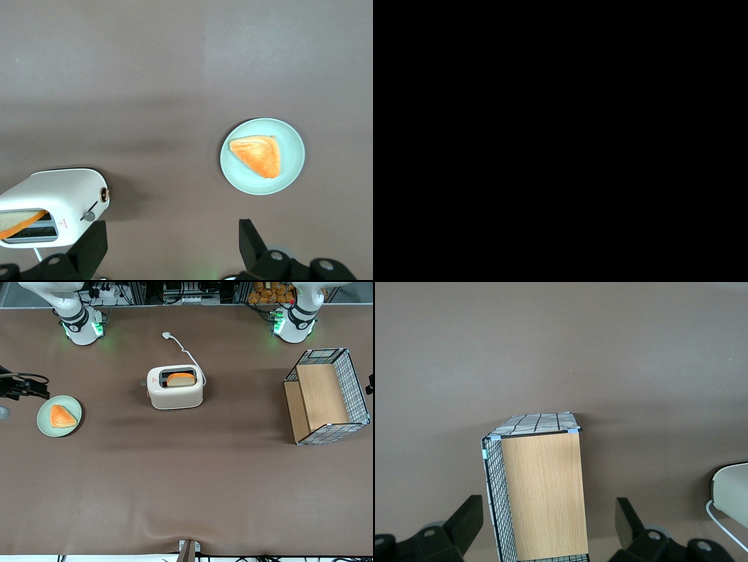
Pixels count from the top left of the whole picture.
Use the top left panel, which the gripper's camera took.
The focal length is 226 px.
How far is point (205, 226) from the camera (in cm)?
63.9
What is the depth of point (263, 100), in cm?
52.5
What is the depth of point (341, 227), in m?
0.605
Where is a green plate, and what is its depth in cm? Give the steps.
Location: (291, 169)
Endpoints: (219, 156), (305, 156)
Size in pixels = 305 - 219 = 86 px
True size ≈ 20.3 cm
Distance from the camera = focal length · true size / size in pixels = 226 · 20.3 / 86 = 53.3 cm
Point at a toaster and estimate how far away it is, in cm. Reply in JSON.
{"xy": [59, 189], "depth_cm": 50.1}
